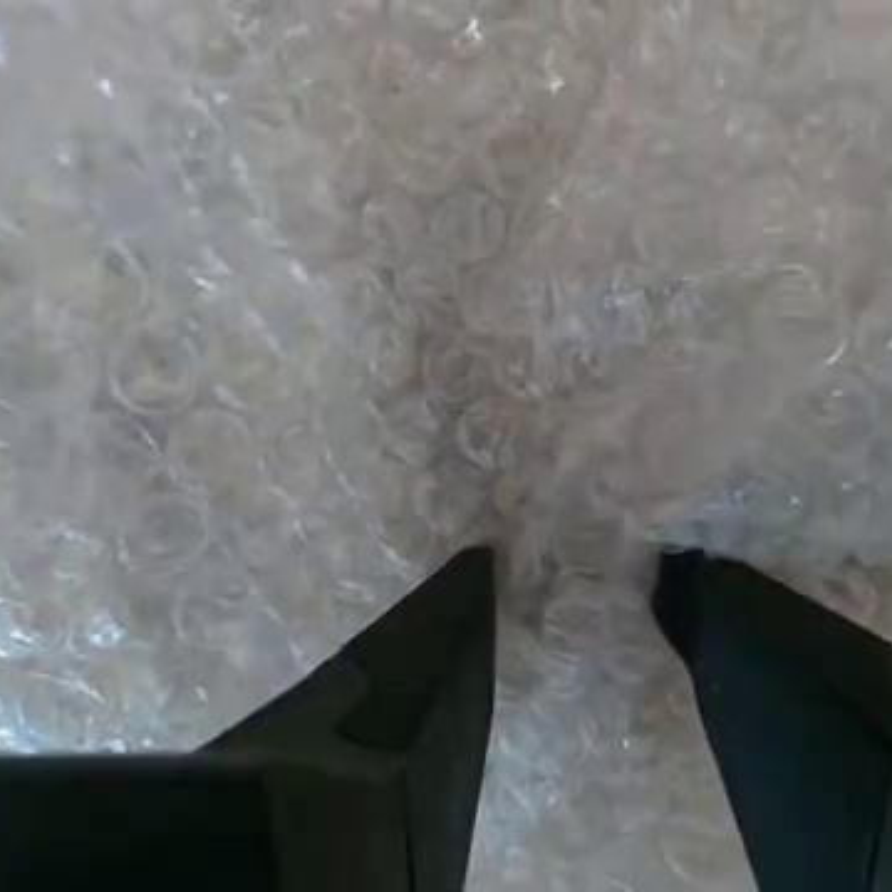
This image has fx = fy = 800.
<question>How far left or right of the fingertips is the bubble wrap seen at (571, 576)? Report lengths in millimetres. Answer in JSON. Count right as positive.</question>
<answer>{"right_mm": -4}</answer>
<question>Depth reading at the bubble wrap seen at (571, 576)? Report lengths in millimetres. Answer in JSON.</question>
<answer>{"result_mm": 103}</answer>
